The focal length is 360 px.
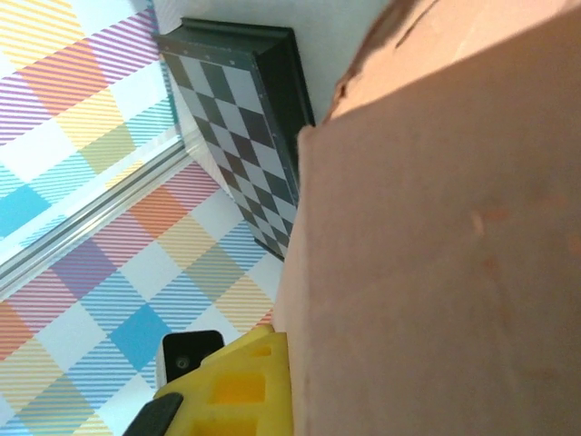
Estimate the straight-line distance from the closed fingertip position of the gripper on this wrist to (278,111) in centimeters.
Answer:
24.9

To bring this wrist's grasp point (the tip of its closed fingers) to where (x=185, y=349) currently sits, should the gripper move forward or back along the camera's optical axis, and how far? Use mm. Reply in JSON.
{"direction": "forward", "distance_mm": 139}

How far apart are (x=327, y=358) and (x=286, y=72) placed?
0.930 feet

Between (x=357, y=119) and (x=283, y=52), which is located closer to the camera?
(x=357, y=119)

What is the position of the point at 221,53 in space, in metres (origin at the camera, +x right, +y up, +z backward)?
(-0.054, 0.140, -0.299)

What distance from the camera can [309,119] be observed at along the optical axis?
1.098 feet

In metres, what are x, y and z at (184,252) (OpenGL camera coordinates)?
(-0.205, -0.066, -0.719)

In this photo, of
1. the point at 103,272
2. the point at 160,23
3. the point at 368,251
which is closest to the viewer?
the point at 368,251

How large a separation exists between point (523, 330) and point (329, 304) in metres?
0.02

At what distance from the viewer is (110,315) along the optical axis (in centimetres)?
65.9

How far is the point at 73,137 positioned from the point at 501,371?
2.048 feet

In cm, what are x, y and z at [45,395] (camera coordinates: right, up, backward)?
(-41.0, -30.0, -60.2)

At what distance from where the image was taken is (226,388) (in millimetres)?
71

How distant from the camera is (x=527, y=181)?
0.04 m

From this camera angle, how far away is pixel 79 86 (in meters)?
0.48

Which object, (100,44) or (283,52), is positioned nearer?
(283,52)

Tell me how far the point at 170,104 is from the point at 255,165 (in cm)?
33.4

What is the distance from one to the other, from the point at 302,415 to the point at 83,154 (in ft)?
2.10

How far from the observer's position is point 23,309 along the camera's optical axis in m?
0.64

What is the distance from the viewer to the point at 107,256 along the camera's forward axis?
0.69 meters

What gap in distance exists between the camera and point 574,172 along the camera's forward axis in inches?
1.69

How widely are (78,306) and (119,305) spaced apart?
0.07 metres

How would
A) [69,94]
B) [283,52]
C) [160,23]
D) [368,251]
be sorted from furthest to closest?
[69,94] → [160,23] → [283,52] → [368,251]

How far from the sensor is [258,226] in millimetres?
554

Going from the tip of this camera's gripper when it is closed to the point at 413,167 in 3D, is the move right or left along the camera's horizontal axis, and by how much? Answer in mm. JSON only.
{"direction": "right", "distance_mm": 18}

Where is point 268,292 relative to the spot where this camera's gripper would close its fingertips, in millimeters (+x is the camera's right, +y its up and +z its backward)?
(-38, -110, -621)

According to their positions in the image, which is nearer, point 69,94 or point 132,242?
point 69,94
